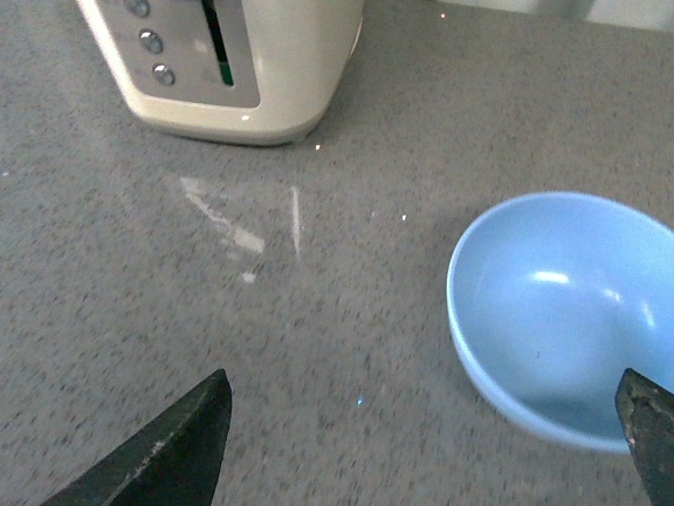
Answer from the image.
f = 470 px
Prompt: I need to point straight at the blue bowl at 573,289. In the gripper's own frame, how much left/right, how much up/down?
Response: 106 millimeters right and 65 millimeters down

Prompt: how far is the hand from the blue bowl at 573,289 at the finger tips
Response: 197 millimeters

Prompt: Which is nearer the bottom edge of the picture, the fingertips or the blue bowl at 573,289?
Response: the fingertips

